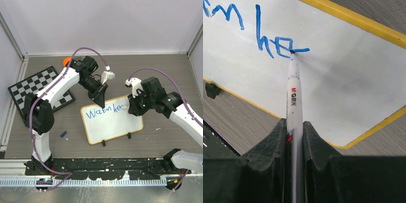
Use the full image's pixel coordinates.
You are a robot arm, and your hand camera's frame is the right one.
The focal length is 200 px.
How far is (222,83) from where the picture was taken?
290mm

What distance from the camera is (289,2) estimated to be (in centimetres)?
12.7

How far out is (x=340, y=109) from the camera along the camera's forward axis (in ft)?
0.696

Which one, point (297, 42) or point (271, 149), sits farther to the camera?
point (297, 42)

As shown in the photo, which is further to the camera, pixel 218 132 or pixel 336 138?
pixel 218 132

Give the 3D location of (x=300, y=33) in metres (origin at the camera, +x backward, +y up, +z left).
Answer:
(-0.147, 0.051, 0.003)

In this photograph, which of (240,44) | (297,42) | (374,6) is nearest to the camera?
(297,42)

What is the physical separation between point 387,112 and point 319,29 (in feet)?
0.325

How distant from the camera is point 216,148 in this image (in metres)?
0.355

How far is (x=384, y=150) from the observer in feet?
1.017

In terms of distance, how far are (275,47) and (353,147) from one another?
0.215 m

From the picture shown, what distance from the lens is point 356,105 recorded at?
19.3 cm

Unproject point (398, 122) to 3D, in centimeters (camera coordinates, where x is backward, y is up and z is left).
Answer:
(-30.0, -3.2, -14.1)

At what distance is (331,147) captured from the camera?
92mm

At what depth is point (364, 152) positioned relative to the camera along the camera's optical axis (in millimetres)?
316

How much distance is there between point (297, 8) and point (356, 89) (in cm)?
8.4

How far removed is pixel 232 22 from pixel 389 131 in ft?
0.857

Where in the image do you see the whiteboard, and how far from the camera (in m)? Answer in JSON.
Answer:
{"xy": [363, 80], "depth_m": 0.159}
